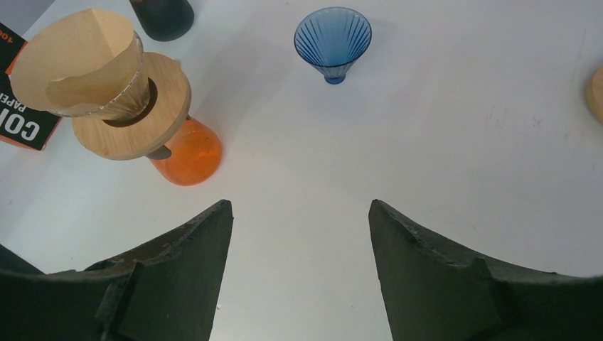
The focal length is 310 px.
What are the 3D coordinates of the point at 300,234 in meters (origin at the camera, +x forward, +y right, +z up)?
(0.373, -0.005, -0.077)

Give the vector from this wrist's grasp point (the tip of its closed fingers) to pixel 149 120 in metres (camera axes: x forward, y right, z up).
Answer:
(0.137, -0.144, 0.064)

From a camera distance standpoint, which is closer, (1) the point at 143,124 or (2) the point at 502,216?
(1) the point at 143,124

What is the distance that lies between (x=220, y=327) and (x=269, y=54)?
0.386 m

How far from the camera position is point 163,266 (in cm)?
7.5

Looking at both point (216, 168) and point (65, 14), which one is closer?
point (216, 168)

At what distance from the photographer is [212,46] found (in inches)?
19.62

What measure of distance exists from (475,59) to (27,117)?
2.122ft

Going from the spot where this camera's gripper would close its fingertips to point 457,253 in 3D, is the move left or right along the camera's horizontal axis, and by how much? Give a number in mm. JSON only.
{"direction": "right", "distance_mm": 44}

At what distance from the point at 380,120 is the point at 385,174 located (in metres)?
0.078

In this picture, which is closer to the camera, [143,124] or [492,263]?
[492,263]

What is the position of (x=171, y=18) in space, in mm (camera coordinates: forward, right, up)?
(490, -213, 245)

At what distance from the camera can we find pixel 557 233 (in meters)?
0.336

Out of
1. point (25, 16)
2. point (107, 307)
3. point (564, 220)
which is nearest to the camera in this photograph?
point (107, 307)

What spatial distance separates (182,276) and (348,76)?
408 millimetres

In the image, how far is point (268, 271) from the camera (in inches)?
14.21

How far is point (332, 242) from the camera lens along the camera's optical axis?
36.4 cm

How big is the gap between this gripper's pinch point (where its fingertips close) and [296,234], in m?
0.232

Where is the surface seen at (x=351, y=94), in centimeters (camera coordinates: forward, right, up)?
(43.4, 6.7, 10.8)

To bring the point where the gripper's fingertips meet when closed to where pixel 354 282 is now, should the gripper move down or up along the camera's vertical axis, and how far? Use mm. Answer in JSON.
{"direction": "down", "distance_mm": 109}

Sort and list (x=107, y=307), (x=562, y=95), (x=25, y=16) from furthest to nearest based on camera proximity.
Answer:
(x=25, y=16), (x=562, y=95), (x=107, y=307)

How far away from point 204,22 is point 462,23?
414mm

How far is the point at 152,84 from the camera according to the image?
30.2cm

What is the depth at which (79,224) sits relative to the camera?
413 millimetres

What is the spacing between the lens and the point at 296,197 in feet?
1.278

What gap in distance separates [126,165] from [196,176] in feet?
0.395

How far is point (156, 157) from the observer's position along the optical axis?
0.338m
